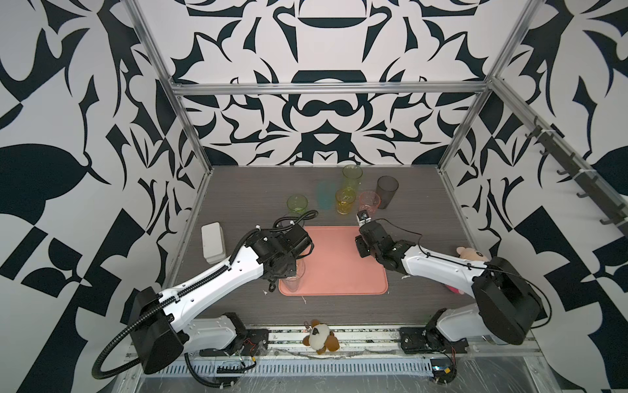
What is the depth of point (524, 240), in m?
0.80
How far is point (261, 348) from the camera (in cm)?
73.8
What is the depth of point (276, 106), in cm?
103.5
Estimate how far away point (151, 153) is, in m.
0.87
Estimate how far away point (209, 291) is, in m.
0.44
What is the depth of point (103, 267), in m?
0.66
